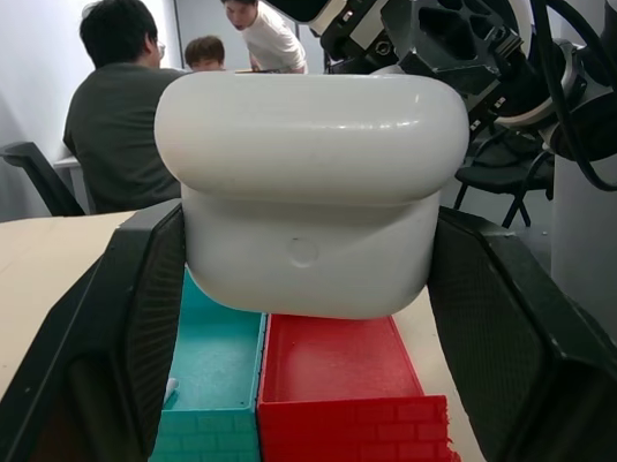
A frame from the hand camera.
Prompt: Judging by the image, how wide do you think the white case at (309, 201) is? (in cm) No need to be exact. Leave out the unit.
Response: 5

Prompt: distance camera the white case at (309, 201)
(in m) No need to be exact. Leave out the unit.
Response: 0.08

